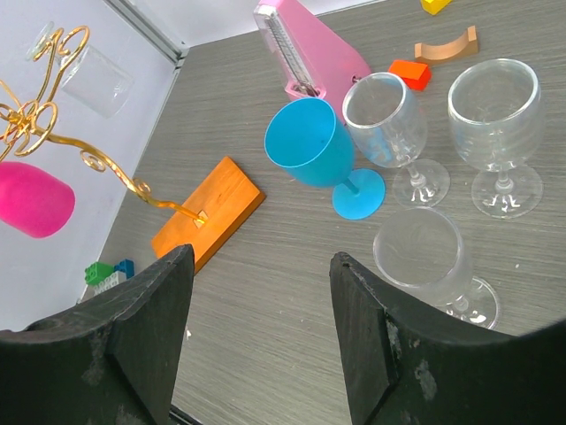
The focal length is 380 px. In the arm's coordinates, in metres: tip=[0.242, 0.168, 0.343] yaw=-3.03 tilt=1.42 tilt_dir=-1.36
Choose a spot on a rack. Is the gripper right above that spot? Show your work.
Rack: at (32, 119)
Spot straight below the gripper: (442, 361)
Gap right in the image ≈ -0.308 m
Gap up in the image ≈ 0.233 m
Image right, in the arm's axes = (cos(yaw), sin(yaw)) = (cos(-3.03), sin(-3.03)) = (-0.994, -0.111)
Image up, in the arm's axes = (-sin(yaw), cos(yaw)) = (0.111, -0.994)
Move = gap right × image right + gap up × image up = -0.308 × (-0.994, -0.111) + 0.233 × (0.111, -0.994) = (0.332, -0.197) m
Goal = tip + move = (0.242, 0.168) + (0.332, -0.197) = (0.574, -0.029) m
Length of the move = √(0.332² + (-0.197)²) = 0.386 m
Lined up (within 0.02 m)? 0.386 ≥ 0.02, so no
